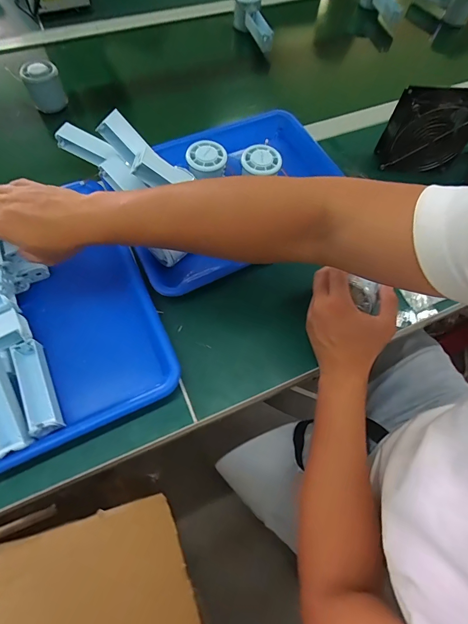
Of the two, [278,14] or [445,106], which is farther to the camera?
[278,14]

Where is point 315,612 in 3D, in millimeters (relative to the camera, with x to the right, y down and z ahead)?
(70, 257, 308)

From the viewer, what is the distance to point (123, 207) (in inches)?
12.56

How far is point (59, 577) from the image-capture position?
0.952 feet

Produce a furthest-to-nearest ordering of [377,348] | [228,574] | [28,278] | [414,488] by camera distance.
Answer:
1. [228,574]
2. [28,278]
3. [377,348]
4. [414,488]

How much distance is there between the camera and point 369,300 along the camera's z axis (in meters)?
0.402

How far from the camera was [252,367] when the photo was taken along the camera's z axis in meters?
0.431

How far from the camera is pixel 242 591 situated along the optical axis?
903 mm

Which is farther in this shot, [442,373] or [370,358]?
[442,373]

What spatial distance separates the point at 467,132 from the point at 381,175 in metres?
0.127

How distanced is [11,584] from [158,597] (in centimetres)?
13.7

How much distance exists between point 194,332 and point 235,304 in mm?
63

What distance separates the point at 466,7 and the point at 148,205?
972 mm

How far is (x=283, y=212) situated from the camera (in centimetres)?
29.2

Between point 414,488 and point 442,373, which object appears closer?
point 414,488

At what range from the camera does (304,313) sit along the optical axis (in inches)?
17.59

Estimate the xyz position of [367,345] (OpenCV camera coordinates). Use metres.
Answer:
(0.144, 0.036, 0.379)

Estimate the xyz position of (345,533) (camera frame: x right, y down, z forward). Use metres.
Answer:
(0.108, 0.213, 0.345)

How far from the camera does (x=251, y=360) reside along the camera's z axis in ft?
1.425

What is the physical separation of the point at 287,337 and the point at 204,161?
263 millimetres

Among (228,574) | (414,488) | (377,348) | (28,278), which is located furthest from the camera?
(228,574)

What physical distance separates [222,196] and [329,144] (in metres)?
0.370

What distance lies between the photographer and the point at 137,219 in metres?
0.318
